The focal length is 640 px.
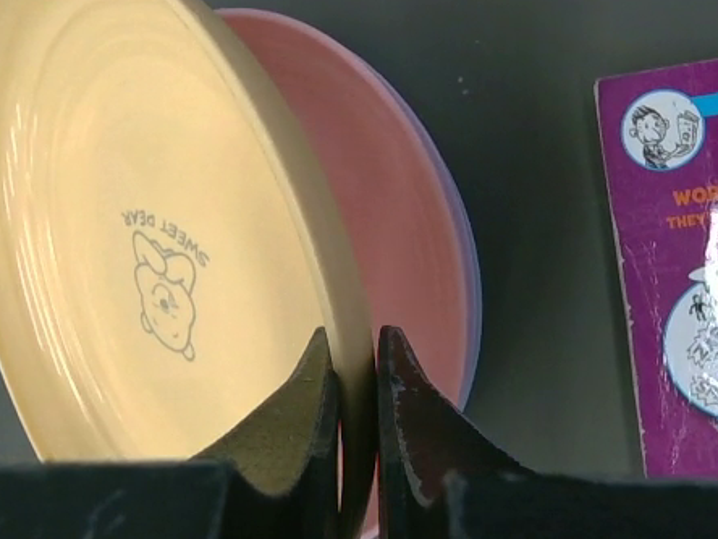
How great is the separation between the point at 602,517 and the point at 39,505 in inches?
1.15

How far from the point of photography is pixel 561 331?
226mm

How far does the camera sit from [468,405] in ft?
0.80

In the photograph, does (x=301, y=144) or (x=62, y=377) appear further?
(x=62, y=377)

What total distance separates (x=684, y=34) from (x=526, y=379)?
130mm

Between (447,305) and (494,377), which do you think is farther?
(494,377)

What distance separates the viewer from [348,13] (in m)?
0.25

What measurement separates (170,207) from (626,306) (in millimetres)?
139

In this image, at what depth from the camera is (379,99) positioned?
204 millimetres

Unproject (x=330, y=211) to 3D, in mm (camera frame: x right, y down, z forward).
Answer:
(-5, -11, 118)

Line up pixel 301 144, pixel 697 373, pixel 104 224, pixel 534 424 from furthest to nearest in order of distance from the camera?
pixel 534 424
pixel 104 224
pixel 697 373
pixel 301 144

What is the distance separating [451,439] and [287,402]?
27mm

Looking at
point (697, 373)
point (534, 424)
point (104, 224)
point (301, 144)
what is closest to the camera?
point (301, 144)

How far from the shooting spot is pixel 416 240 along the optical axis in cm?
21.4

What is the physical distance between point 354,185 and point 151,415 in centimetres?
10.6

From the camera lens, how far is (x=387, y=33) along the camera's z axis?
0.25 meters

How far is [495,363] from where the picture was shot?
0.780 feet

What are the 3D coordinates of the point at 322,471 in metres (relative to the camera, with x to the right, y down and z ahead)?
(-0.004, 0.022, 0.070)

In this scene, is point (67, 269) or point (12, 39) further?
point (67, 269)

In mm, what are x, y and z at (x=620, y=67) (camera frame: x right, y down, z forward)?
(90, -69, 211)

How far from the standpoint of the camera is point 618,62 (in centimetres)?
21.1

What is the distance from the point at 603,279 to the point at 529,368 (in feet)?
0.14

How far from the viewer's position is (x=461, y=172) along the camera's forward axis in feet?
0.78
